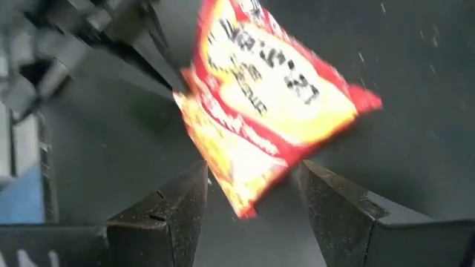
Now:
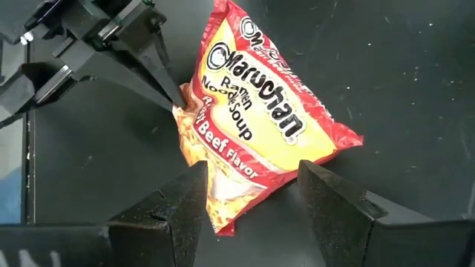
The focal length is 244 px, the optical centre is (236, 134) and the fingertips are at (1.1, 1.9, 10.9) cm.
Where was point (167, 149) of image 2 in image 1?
[177, 138]
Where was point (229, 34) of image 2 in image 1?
[228, 7]
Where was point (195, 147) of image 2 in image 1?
[208, 131]
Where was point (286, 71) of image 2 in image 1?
[292, 40]
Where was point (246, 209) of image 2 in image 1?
[266, 190]
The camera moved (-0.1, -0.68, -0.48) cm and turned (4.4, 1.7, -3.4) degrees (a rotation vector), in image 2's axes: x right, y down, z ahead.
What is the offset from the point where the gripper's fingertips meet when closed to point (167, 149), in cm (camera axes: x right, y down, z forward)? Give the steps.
Match in image 1: (177, 138)
Lens distortion: small
With the camera's turn undone = (177, 138) rotated by (-4.4, -1.7, 3.4) degrees = (168, 153)
Disparity in y = 153 - 149 = 4 px, too small to triangulate
Estimated depth ~ 22.0 cm
Right of the camera = (x - centre x) * depth / focal length = (167 - 236) * 22.0 / 244 = -6.2 cm
Down from the camera = (y - centre y) * depth / focal length = (149 - 134) * 22.0 / 244 = 1.4 cm
From the fingertips = (right, down, depth) - fingertips = (-6.2, 1.4, 22.0) - (1.1, 1.9, 10.9) = (-7.3, -0.5, 11.1) cm
If I closed now, would that point be between the fingertips? no
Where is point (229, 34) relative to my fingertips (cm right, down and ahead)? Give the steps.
Match in image 1: (228, 7)
Lens distortion: small
With the camera's turn undone = (228, 7) rotated by (-4.4, -1.7, 3.4) degrees = (228, 29)
Disparity in y = 29 - 34 = -5 px, too small to triangulate
Estimated depth ~ 16.7 cm
Right of the camera = (x - centre x) * depth / focal length = (229 - 236) * 16.7 / 244 = -0.5 cm
Down from the camera = (y - centre y) * depth / focal length = (34 - 134) * 16.7 / 244 = -6.8 cm
From the fingertips = (right, down, depth) - fingertips = (-0.5, -6.8, 16.7) - (1.1, 1.9, 10.9) = (-1.6, -8.7, 5.8) cm
If I closed now, would that point be between the fingertips? no
